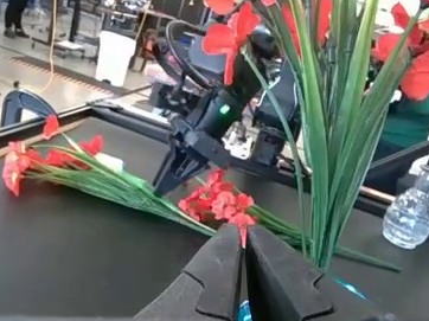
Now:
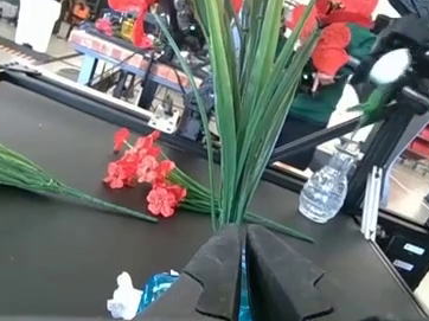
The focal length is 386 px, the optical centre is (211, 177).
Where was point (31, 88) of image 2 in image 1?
[115, 122]
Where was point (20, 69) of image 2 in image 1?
[105, 105]
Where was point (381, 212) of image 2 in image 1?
out of view
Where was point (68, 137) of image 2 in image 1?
[149, 167]
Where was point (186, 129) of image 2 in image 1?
[261, 155]
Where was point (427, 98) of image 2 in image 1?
out of view
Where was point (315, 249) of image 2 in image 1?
[402, 278]
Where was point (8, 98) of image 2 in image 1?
[96, 133]
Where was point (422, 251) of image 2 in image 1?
out of view
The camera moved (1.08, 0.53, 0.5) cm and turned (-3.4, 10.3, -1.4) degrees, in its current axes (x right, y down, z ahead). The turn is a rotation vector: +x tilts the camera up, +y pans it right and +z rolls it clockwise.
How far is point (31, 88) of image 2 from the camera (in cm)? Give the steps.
Same point in image 1: (115, 122)
Lens distortion: small
With the camera's turn undone = (115, 122) rotated by (3.4, -10.3, 1.4) degrees = (37, 91)
Parallax in x = 37 - 31 = 6 px, too small to triangulate
Depth by eye ≈ 74.4 cm
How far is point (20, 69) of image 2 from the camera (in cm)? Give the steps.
Same point in image 1: (105, 105)
Lens distortion: small
With the camera's turn undone = (105, 105) rotated by (3.4, -10.3, 1.4) degrees = (26, 71)
Parallax in x = 26 - 20 = 6 px, too small to triangulate
Depth by eye ≈ 77.2 cm
